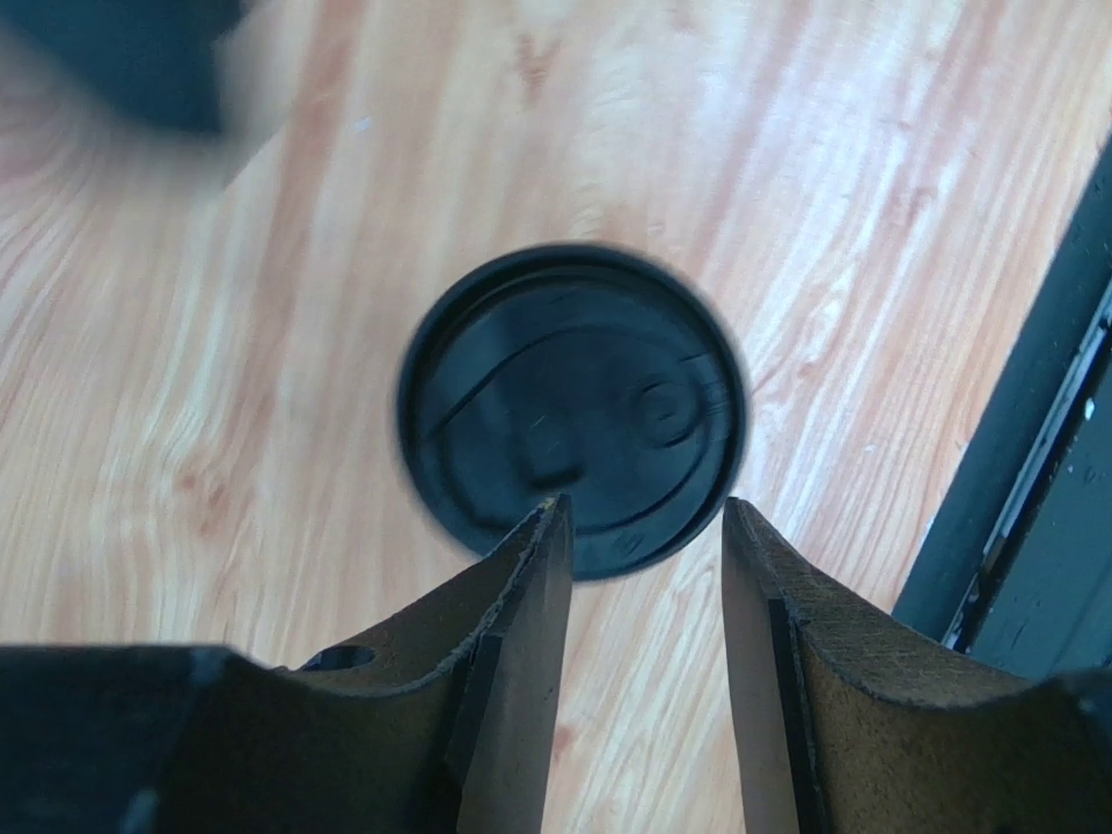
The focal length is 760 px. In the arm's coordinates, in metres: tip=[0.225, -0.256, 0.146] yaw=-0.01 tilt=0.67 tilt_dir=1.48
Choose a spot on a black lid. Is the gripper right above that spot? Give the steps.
Black lid: at (571, 383)
Spot straight below the gripper: (640, 473)
Error right in the picture ~ -0.016 m
Error up in the picture ~ 0.022 m
Picture right, in the arm's axes = (cos(yaw), sin(yaw)) = (cos(-0.01), sin(-0.01)) = (1.000, -0.010)
Picture up, in the arm's axes = (-sin(yaw), cos(yaw)) = (0.010, 1.000)
Move = error right * picture right + error up * picture up = -0.016 * (1.000, -0.010) + 0.022 * (0.010, 1.000) = (-0.016, 0.022) m
New position = tip + move = (0.225, -0.256) + (-0.016, 0.022) = (0.209, -0.234) m
Distance to move = sqrt((-0.016)**2 + 0.022**2) = 0.027 m
Lined up (within 0.02 m)? 0.027 >= 0.02, so no
